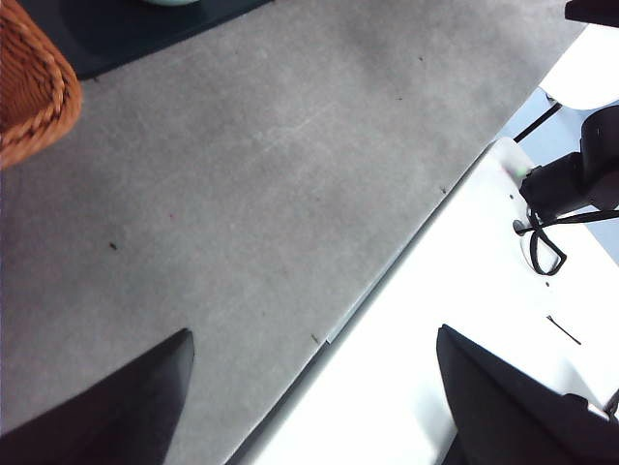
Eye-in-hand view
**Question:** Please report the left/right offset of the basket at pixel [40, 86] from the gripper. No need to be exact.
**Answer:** 15 centimetres left

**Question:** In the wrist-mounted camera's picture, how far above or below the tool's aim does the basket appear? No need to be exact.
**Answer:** 6 centimetres up

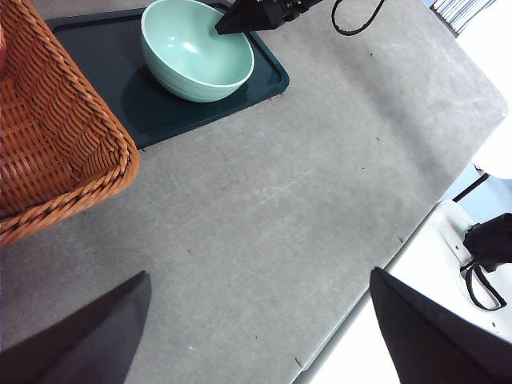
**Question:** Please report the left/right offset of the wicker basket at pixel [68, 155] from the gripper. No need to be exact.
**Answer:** 16 centimetres left

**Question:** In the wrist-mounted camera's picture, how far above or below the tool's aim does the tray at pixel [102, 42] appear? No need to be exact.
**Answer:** 9 centimetres up

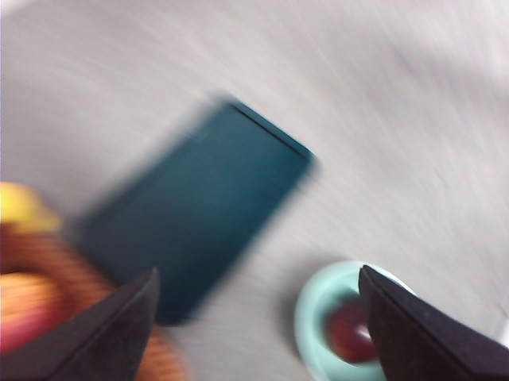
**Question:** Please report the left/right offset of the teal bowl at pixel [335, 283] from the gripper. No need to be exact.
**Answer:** 8 centimetres right

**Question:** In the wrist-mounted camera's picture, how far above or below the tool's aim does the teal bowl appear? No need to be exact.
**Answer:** 16 centimetres down

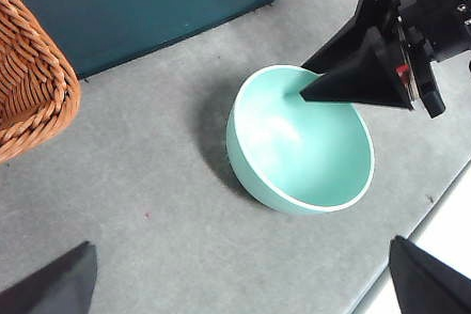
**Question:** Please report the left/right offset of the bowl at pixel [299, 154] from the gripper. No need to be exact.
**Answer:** 5 centimetres right

